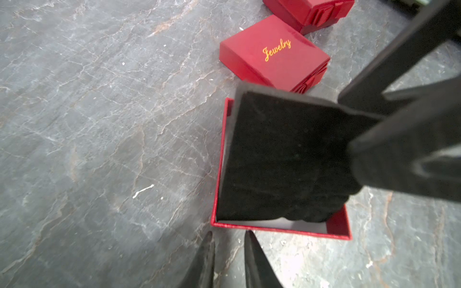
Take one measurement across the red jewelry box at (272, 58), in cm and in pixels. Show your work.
True size ~ 9.2 cm
Endpoints: (238, 32), (311, 87)
Apparent size = sqrt((311 - 238)**2 + (87 - 32)**2) = 91 px
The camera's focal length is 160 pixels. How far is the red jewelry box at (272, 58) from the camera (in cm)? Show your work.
Distance from the camera = focal length * true size / apparent size = 160 * 9.2 / 91 = 16.2 cm
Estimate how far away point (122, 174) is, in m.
0.121
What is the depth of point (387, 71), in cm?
6.8
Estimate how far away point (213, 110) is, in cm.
15.3
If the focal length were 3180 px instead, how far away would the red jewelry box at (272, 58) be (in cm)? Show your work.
Distance from the camera = focal length * true size / apparent size = 3180 * 9.2 / 91 = 321.5 cm
